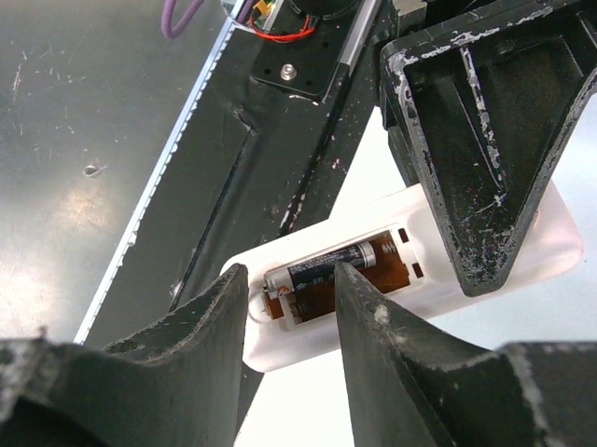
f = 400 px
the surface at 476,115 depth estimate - 13.2 centimetres
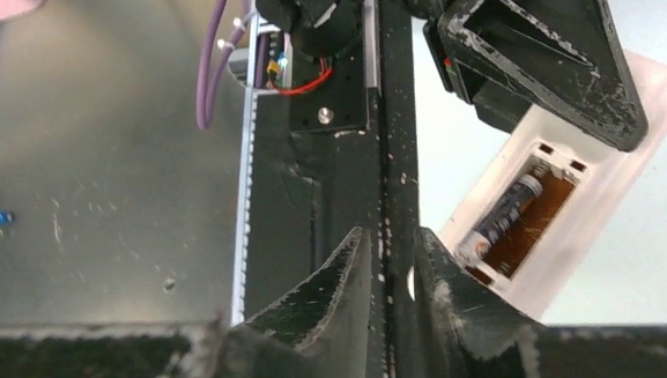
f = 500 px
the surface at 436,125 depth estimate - 43.2 centimetres
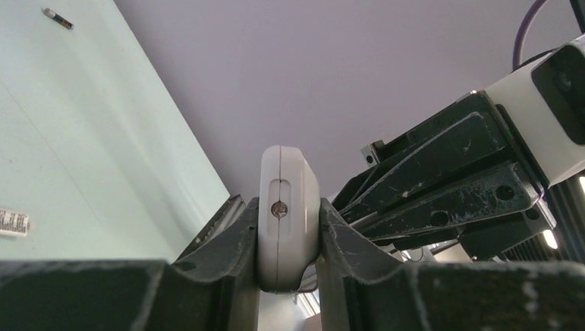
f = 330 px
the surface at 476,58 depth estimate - 76.1 centimetres
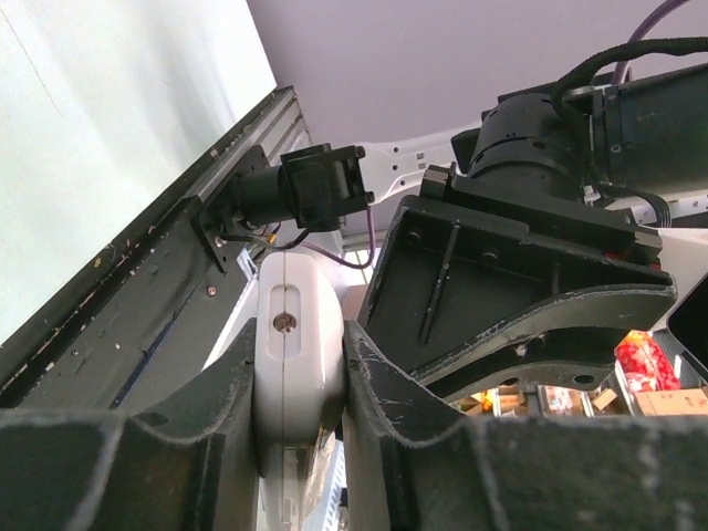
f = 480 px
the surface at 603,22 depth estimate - 66.0 centimetres
